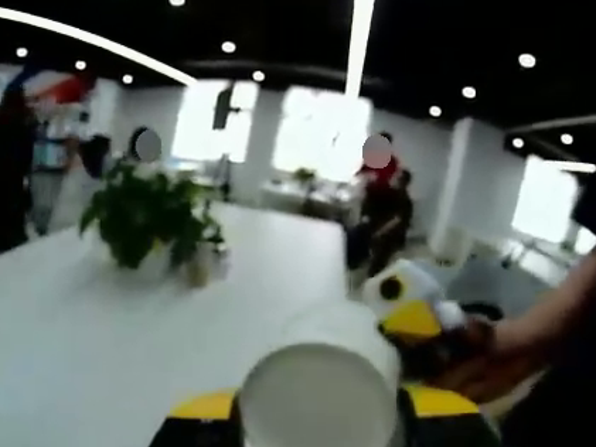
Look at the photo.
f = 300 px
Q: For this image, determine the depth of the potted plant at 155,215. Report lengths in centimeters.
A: Around 67.7 cm
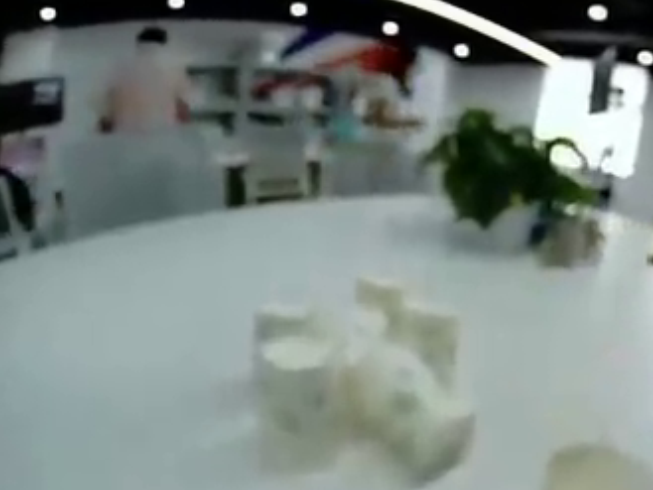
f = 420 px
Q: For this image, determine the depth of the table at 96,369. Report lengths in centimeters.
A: Around 40.5 cm
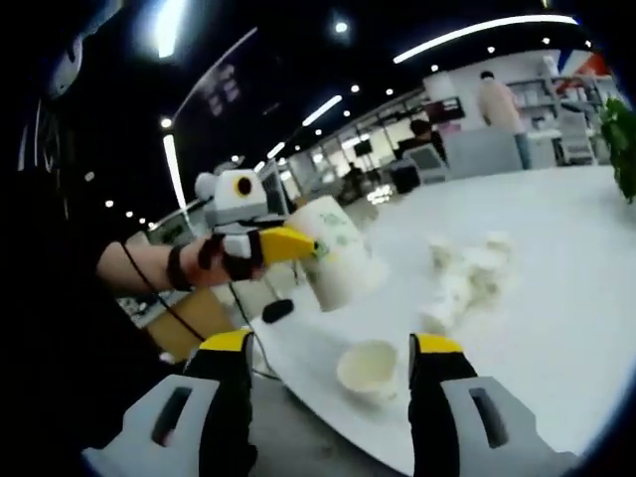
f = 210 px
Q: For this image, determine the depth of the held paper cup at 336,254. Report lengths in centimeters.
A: Around 15.6 cm
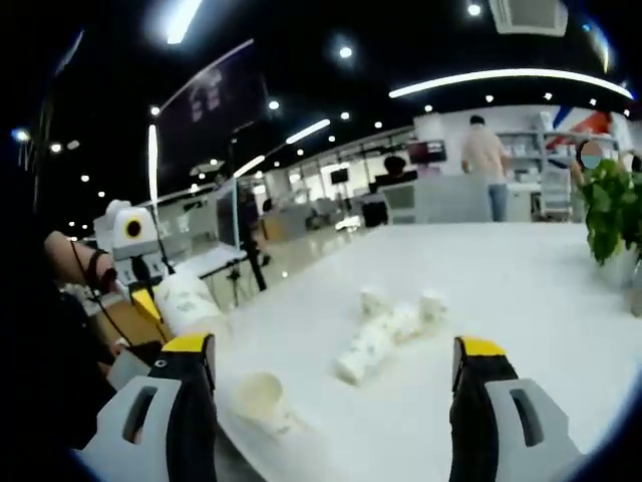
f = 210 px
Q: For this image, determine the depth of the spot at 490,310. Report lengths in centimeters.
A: Around 33.1 cm
